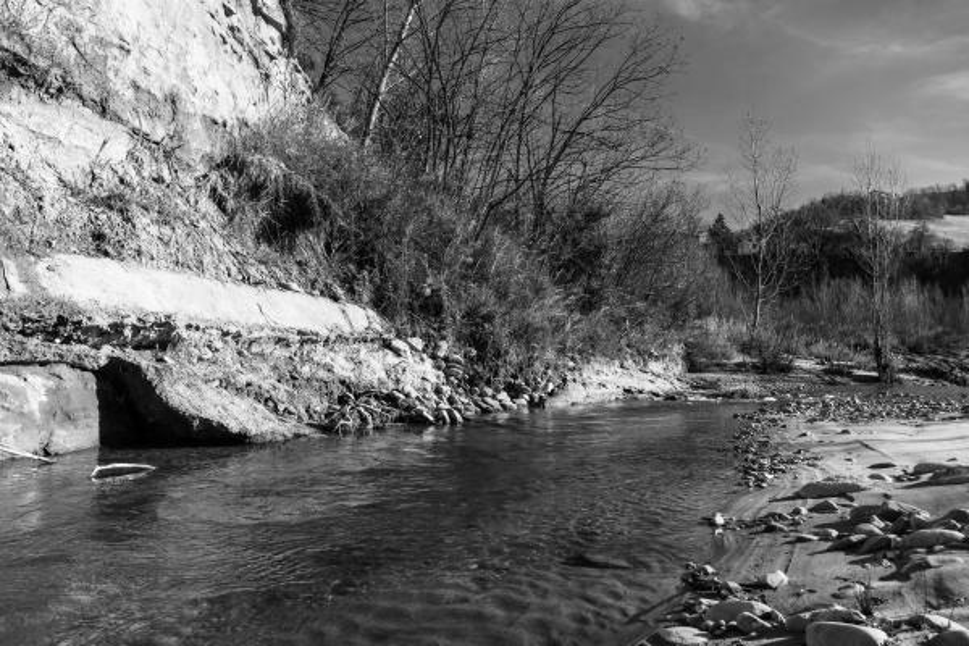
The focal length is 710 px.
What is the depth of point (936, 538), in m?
2.802
